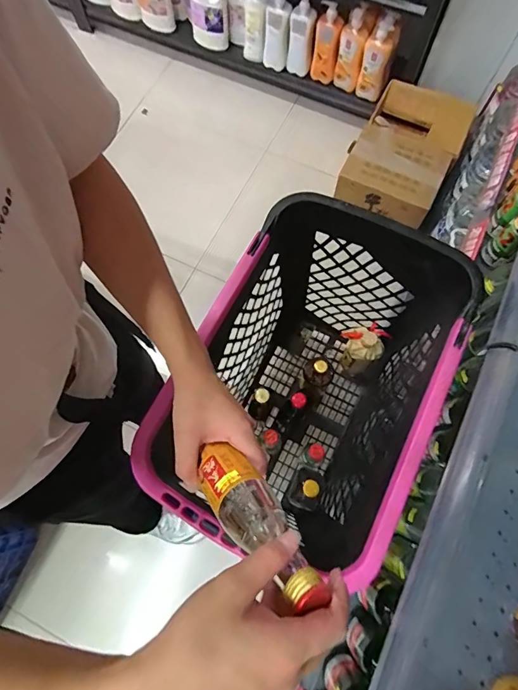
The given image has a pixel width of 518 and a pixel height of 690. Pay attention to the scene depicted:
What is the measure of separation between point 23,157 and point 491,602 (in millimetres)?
606

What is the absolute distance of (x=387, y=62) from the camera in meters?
1.343

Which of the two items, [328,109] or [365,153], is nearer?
[365,153]

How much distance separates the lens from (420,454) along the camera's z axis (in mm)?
625

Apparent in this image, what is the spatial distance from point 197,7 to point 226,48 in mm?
152

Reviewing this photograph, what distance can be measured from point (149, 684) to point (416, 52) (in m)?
1.618

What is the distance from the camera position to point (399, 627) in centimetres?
48.5

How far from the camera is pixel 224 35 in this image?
1.493 meters

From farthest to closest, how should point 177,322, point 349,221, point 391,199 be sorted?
point 391,199 → point 349,221 → point 177,322

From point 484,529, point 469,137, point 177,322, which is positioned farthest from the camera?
point 469,137

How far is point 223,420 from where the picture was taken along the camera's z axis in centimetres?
40.5

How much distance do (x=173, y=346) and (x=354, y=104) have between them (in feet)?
4.587

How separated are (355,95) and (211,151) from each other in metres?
0.633

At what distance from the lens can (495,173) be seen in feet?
3.292

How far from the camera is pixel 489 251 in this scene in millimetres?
883

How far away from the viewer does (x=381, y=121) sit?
128.7 cm

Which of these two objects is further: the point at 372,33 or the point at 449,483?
the point at 372,33

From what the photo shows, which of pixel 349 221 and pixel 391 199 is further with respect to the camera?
pixel 391 199

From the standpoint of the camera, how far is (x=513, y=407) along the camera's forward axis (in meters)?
0.512

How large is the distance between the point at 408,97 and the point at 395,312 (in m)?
0.875

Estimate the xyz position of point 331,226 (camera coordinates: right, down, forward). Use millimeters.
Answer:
(135, -221, 761)

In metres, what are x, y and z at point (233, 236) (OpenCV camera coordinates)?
(-0.114, -0.495, 1.860)

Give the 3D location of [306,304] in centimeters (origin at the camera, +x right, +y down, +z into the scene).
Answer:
(11.8, -9.9, 100.6)
